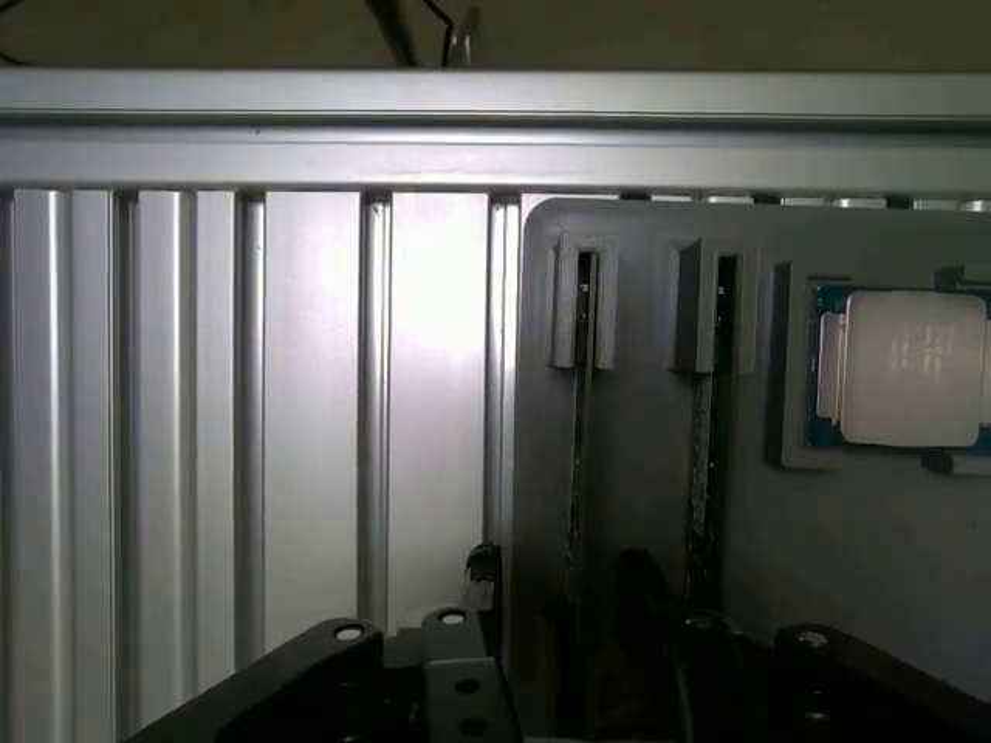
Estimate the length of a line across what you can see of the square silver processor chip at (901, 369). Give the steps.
True size ≈ 4.2 cm
Edge pixels: (898, 446), (906, 292)
Size in the image = sqrt((906 - 898)^2 + (446 - 292)^2) = 154 px
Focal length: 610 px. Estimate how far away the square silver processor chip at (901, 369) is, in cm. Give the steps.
Distance from the camera = focal length * true size / size in the image = 610 * 4.2 / 154 = 16.6 cm
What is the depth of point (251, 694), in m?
0.080
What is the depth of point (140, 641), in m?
0.190
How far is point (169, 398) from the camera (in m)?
0.188
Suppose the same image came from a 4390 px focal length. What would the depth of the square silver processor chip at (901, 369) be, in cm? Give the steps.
Distance from the camera = focal length * true size / size in the image = 4390 * 4.2 / 154 = 119.7 cm
